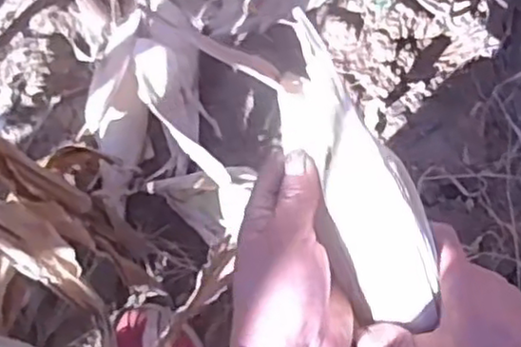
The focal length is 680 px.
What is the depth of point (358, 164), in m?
0.347
